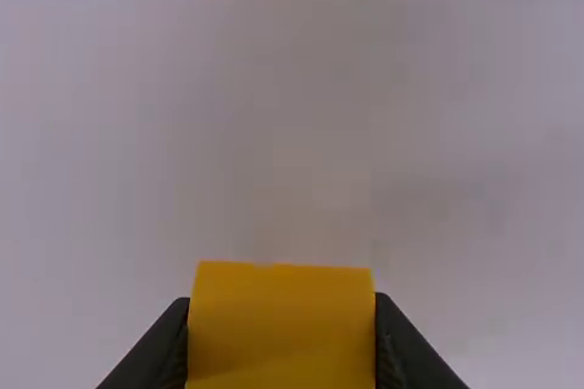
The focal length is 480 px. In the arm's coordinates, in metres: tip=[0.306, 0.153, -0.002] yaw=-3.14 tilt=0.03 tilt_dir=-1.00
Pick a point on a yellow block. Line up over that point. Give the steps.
Yellow block: pixel (279, 307)
Going straight down, the gripper lands at: (278, 322)
Error right in the image ≈ 0.001 m
Error up in the image ≈ 0.013 m
Image right, in the arm's axes = (cos(yaw), sin(yaw)) = (cos(-3.14), sin(-3.14)) = (-1.000, -0.002)
Image up, in the arm's axes = (-sin(yaw), cos(yaw)) = (0.002, -1.000)
Move = error right · image right + error up · image up = 0.001 · (-1.000, -0.002) + 0.013 · (0.002, -1.000) = (-0.001, -0.013) m
Goal = tip + move = (0.306, 0.153) + (-0.001, -0.013) = (0.305, 0.140) m
Distance to move = √((-0.001)² + (-0.013)²) = 0.013 m
Already lined up (within 0.02 m)? 0.013 < 0.02, so yes
